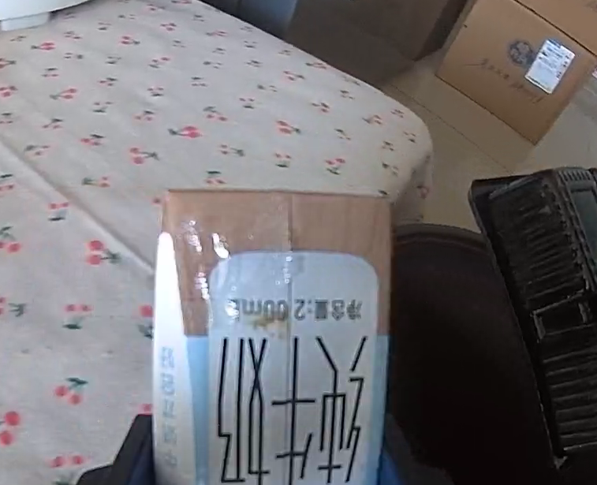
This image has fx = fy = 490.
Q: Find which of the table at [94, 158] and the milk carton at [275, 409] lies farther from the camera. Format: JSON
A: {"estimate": "table"}
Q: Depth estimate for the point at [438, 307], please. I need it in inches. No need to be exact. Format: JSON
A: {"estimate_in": 16}
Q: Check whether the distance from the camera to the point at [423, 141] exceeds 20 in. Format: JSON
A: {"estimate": false}
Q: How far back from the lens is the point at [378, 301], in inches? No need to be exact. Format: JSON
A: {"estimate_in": 4}
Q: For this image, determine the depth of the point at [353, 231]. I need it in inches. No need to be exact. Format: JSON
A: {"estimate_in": 4}
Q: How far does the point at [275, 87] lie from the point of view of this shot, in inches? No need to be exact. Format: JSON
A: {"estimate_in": 14}
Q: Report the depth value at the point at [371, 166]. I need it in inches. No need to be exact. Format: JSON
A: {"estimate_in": 12}
